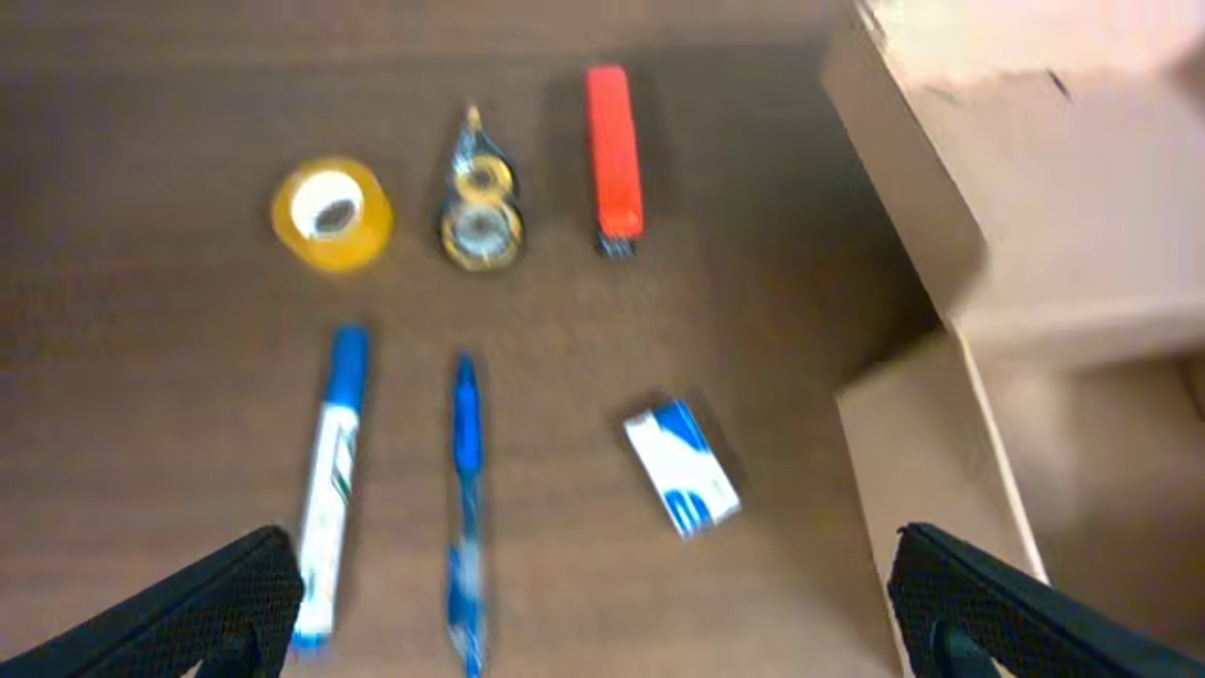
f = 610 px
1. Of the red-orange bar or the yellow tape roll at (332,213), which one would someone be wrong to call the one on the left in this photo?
the red-orange bar
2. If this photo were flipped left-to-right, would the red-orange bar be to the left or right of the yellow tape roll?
left
